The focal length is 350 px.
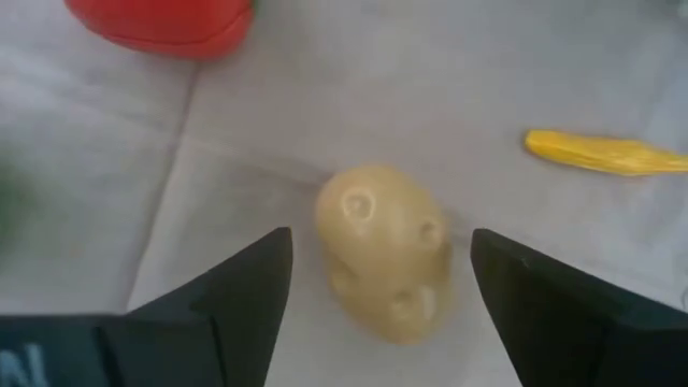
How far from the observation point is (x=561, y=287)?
0.227 feet

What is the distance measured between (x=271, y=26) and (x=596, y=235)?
157 millimetres

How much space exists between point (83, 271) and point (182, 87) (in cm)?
7.0

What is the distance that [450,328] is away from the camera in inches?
5.61

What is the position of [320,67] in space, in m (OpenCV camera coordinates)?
(-0.008, -0.045, 0.124)

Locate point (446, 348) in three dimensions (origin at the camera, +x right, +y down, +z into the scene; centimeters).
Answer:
(4.2, 6.4, 14.3)

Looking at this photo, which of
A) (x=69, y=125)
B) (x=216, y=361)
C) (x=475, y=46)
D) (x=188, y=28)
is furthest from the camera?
(x=475, y=46)

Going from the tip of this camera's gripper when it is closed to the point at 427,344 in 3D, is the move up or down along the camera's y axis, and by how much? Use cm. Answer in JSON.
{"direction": "down", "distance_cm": 4.3}

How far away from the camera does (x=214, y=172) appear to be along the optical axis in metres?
0.12

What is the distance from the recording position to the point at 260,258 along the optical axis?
0.294ft

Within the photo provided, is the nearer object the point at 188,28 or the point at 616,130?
the point at 188,28

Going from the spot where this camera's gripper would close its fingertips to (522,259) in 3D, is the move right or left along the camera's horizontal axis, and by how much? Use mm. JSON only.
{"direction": "right", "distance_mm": 32}

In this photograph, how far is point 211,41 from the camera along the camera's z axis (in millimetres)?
94

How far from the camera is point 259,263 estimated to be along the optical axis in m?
0.09

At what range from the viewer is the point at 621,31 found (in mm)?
142

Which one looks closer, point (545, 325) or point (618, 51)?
point (545, 325)

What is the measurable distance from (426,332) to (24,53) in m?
0.16

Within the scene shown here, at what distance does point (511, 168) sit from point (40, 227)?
0.17 meters

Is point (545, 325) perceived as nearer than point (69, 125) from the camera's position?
Yes

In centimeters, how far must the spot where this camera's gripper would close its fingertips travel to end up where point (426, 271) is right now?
1.8

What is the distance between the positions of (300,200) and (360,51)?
0.189 feet

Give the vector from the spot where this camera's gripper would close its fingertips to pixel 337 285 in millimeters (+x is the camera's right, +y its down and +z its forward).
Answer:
(-13, 12, 7)

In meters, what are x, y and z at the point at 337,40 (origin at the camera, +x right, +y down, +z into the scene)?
(-0.002, -0.054, 0.124)

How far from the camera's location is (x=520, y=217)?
0.469 ft

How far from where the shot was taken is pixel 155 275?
121mm

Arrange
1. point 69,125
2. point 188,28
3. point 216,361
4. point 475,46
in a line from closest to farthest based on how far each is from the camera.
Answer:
point 216,361 → point 188,28 → point 69,125 → point 475,46

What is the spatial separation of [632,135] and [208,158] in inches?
6.81
